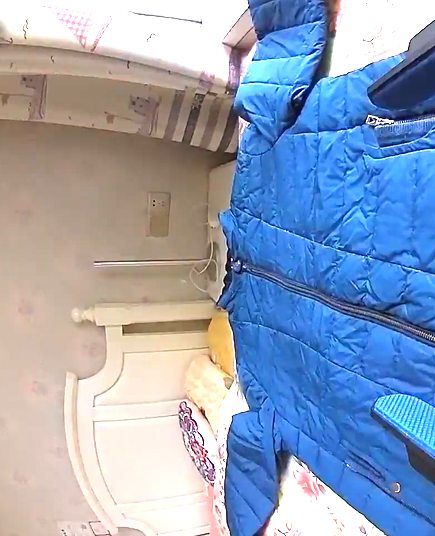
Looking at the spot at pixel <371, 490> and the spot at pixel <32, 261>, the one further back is the spot at pixel <32, 261>.
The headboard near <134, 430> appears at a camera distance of 4.5 ft.
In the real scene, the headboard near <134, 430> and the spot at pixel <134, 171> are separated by 3.6 ft, point to point.
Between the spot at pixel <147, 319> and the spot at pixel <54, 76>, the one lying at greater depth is the spot at pixel <147, 319>.
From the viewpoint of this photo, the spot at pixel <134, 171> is 4.2 ft away.
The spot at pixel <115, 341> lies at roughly 4.3 ft from the camera.
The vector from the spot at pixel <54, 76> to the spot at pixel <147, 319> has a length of 3.1 ft.
